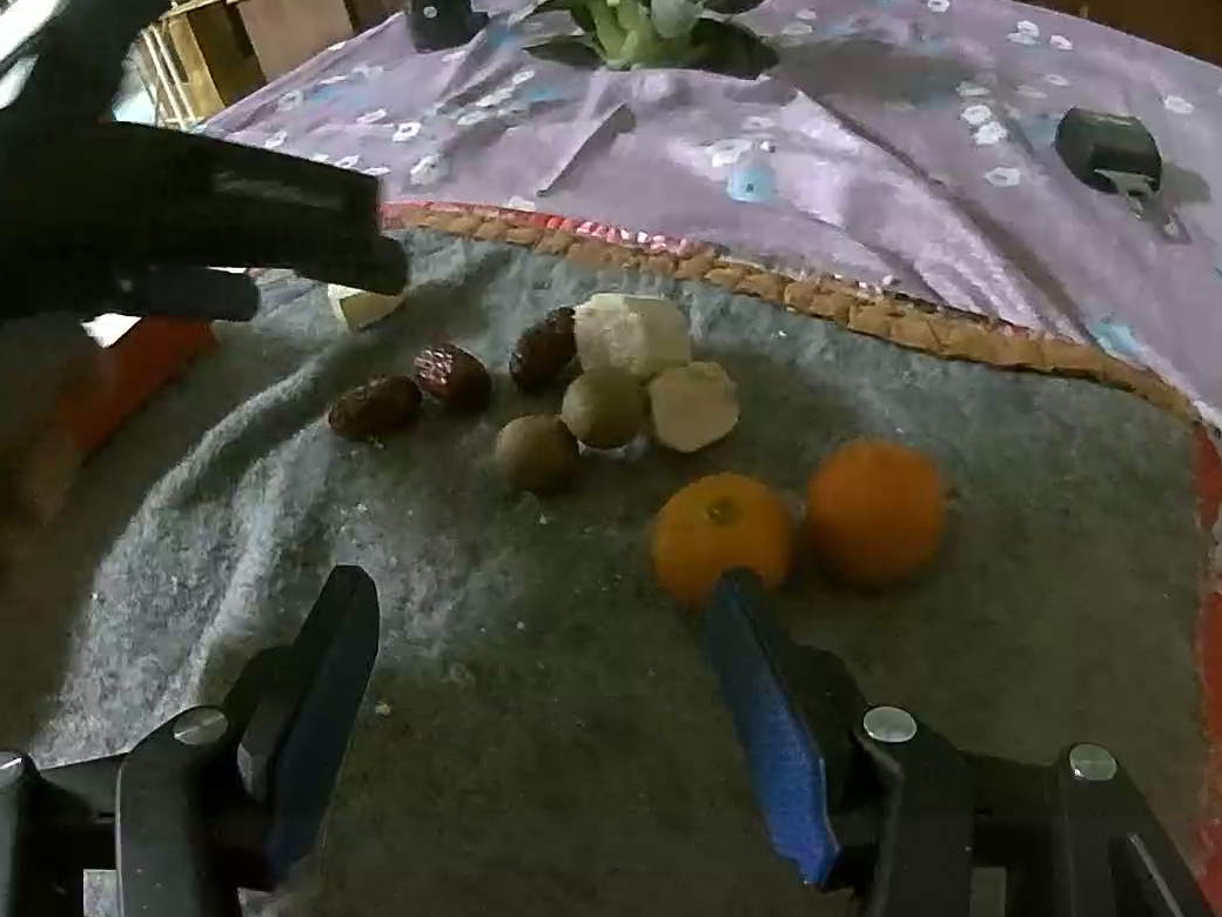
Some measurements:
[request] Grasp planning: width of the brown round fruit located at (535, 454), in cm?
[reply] 2.2 centimetres.
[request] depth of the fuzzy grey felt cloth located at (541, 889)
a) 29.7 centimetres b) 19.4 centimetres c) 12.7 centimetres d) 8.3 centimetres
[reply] c
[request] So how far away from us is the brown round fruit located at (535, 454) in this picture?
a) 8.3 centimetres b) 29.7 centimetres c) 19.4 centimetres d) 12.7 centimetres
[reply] c
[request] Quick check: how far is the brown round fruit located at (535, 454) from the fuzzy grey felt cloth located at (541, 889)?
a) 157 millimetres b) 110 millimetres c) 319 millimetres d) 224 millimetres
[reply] b
